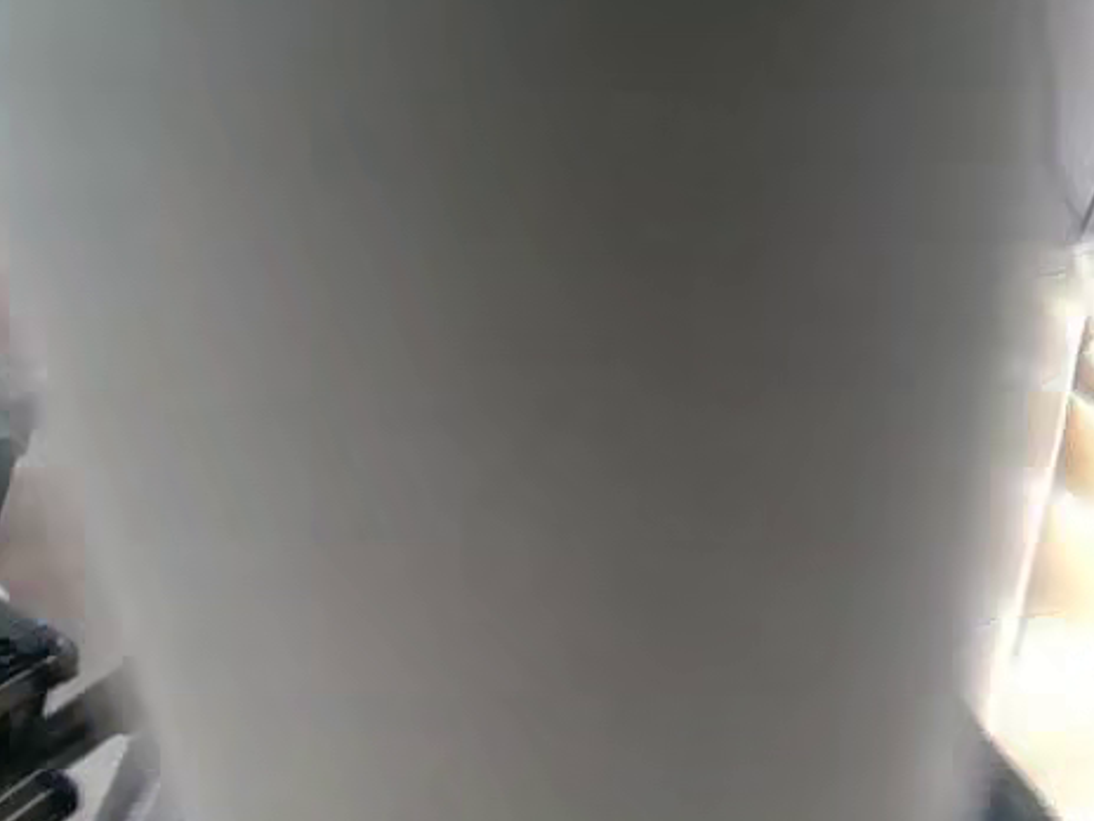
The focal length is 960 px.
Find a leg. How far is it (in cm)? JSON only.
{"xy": [510, 482], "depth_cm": 4.8}
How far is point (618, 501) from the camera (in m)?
0.048
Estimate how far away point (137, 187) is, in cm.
4.5
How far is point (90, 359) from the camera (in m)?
0.050
